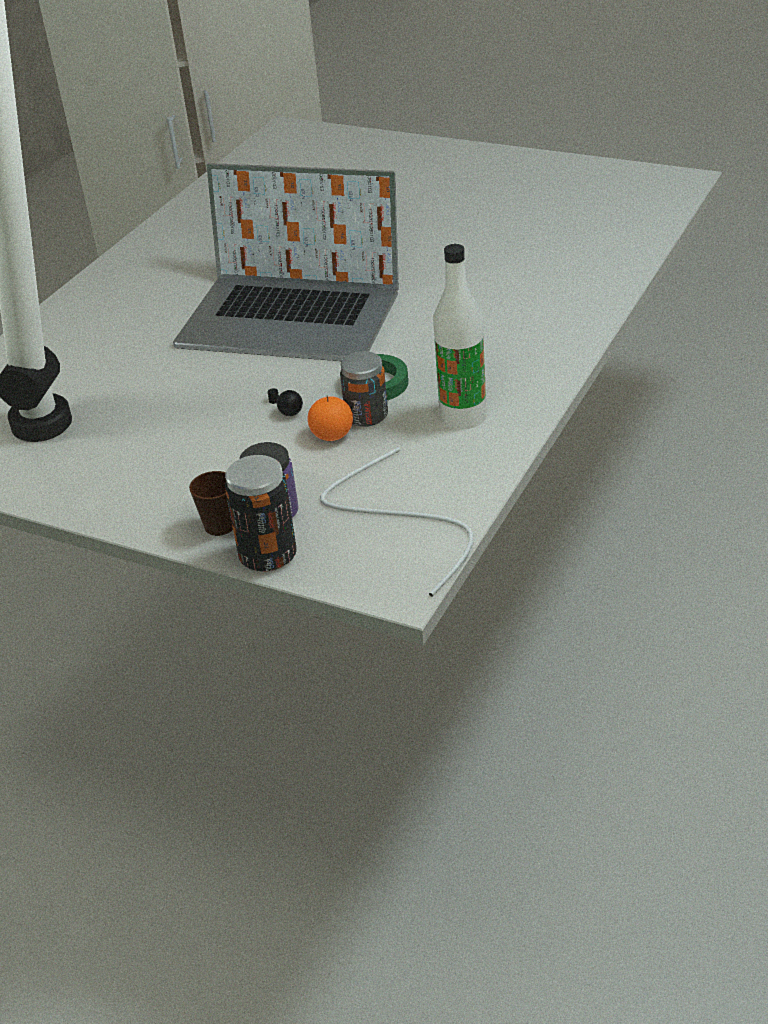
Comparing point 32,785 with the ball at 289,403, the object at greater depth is point 32,785.
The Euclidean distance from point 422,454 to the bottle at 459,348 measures 0.2 m.
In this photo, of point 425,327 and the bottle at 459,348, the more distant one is point 425,327.
